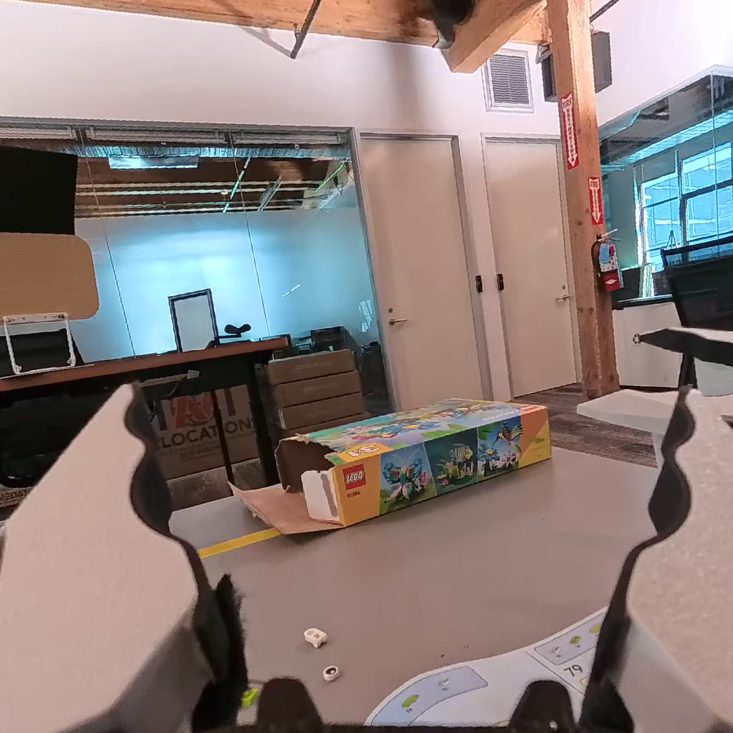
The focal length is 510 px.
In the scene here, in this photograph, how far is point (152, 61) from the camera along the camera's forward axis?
3.713 m

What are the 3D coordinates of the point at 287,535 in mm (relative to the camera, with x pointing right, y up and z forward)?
(-71, -162, 464)

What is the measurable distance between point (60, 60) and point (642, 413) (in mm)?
4264

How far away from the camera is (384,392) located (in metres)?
4.427

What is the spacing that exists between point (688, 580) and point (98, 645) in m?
0.081

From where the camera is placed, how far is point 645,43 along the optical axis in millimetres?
4299

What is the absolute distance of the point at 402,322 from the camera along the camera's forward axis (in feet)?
14.577

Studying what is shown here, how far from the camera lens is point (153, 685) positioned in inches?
2.38

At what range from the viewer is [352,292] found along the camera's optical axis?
170.30 inches

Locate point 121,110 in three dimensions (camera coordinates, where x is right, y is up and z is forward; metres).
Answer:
(-1.559, 1.603, 3.653)

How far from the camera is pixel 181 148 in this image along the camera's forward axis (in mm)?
3878

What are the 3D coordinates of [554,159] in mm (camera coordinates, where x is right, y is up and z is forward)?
(1852, 1941, 4988)

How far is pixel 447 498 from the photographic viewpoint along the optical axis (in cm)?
48.7

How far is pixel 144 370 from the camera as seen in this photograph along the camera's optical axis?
1.744m
